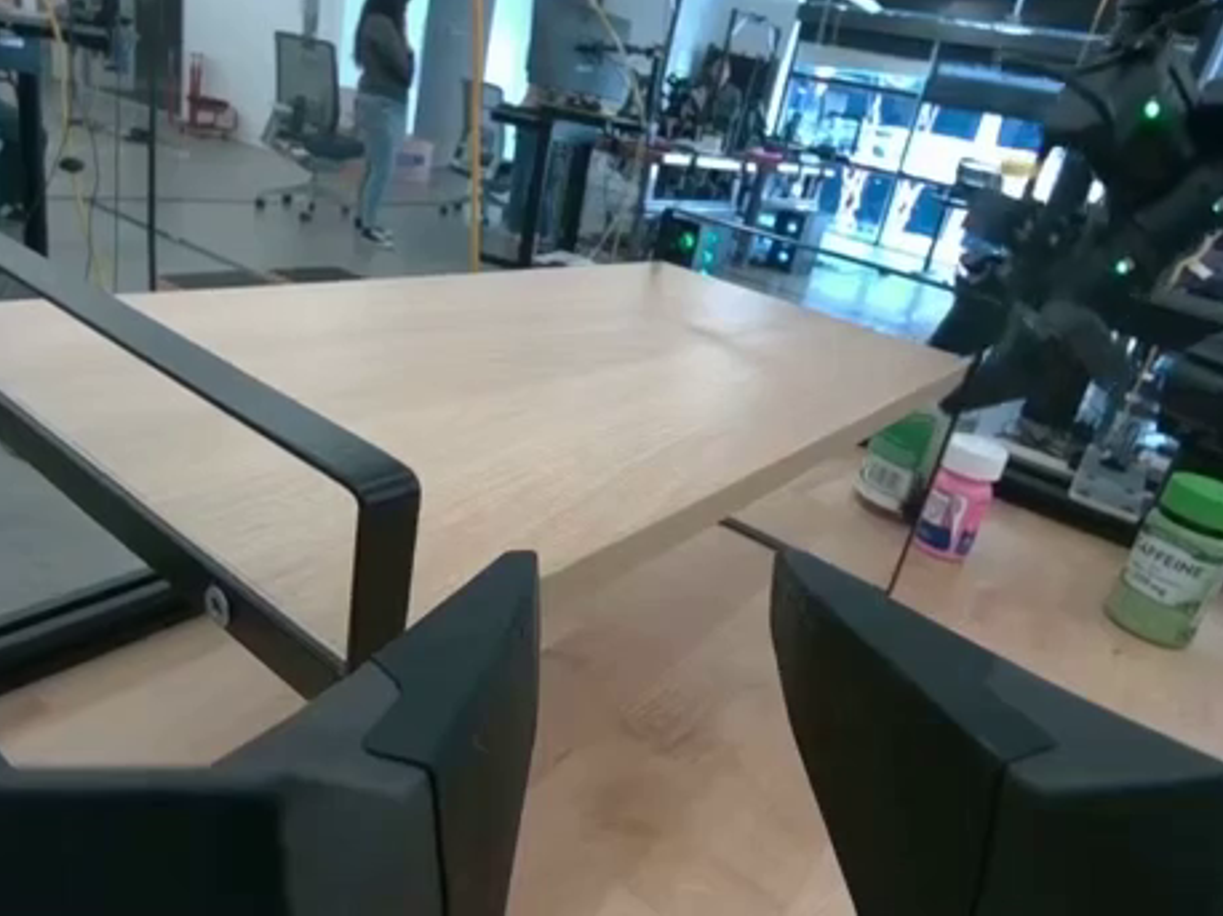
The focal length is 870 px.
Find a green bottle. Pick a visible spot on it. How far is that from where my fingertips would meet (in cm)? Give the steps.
Where the fingertips would meet: pixel (661, 594), depth ~ 11.0 cm
Green bottle: pixel (1189, 546), depth ~ 49.4 cm
Forward = object depth - fingertip depth = 49.4 - 11.0 = 38.4 cm
Right of the fingertips ~ 34.1 cm
Down from the fingertips ~ 4.0 cm
Total distance = sqrt(forward**2 + right**2 + down**2) = sqrt(38.4**2 + 34.1**2 + 4.0**2) = 51.5 cm
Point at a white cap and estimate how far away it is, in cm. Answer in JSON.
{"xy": [975, 460], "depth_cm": 54.4}
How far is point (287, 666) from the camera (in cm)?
14.7
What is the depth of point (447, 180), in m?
5.08
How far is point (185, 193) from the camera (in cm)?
468.6
